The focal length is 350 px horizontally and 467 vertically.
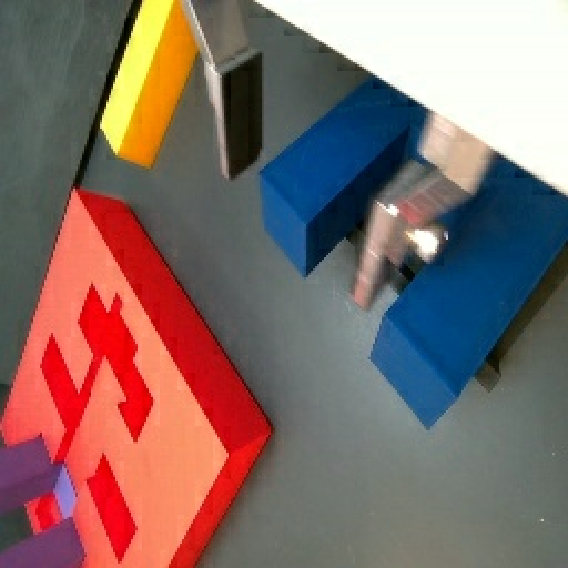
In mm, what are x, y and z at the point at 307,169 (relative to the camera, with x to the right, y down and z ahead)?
(13, -38, 149)

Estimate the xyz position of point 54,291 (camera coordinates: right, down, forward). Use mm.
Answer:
(-207, 4, 320)

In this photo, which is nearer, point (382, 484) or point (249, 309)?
point (382, 484)

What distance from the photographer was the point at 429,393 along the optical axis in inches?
4.76

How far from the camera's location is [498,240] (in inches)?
5.11

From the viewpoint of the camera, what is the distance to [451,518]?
0.191m

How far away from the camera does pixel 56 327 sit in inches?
12.46

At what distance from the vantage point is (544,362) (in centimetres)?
17.1

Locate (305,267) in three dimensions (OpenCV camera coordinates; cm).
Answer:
(1.3, -0.6, 15.8)

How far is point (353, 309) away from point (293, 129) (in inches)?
4.18

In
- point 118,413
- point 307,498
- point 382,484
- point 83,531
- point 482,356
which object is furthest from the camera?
point 83,531

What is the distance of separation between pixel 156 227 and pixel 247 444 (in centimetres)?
18.3

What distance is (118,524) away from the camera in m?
0.280

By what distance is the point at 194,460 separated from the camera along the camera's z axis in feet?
0.727

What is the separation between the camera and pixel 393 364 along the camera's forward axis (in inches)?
5.21

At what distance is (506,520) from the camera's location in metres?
0.178

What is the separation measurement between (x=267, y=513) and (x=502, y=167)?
0.726 feet

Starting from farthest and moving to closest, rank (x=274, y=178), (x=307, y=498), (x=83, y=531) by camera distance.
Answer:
(x=83, y=531) > (x=307, y=498) > (x=274, y=178)

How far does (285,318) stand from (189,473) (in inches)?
3.94

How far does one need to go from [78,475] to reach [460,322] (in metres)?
0.331

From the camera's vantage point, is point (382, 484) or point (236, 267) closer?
point (382, 484)

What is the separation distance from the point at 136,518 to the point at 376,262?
0.230 meters

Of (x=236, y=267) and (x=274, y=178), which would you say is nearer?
(x=274, y=178)
